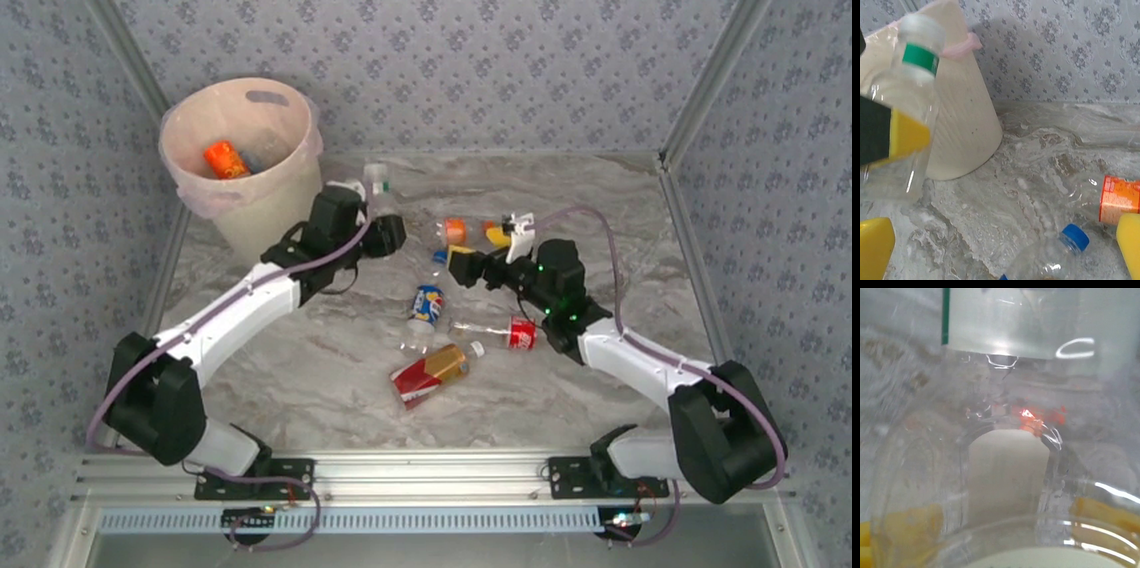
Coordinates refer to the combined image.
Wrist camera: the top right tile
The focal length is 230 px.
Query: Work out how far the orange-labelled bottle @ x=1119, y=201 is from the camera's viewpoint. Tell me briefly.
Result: Roughly 25.7 cm.
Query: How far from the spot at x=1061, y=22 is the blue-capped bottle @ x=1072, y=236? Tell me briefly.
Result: ~41.6 cm
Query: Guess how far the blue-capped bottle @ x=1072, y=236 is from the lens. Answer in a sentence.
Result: I'd say 25.3 cm.
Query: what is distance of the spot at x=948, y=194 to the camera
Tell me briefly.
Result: 45.9 cm, roughly.
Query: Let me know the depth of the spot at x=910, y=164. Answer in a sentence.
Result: The spot at x=910, y=164 sits about 17.6 cm away.
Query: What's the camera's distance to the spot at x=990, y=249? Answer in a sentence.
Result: That's 32.9 cm.
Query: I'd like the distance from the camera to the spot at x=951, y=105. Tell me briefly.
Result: Depth: 40.2 cm.
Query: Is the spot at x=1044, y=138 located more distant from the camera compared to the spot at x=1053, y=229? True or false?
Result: True.
